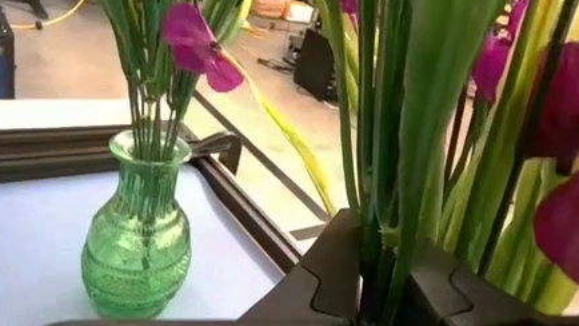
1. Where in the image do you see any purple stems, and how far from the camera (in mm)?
(367, 122), 81mm
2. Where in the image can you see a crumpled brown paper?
I can't spot any crumpled brown paper.
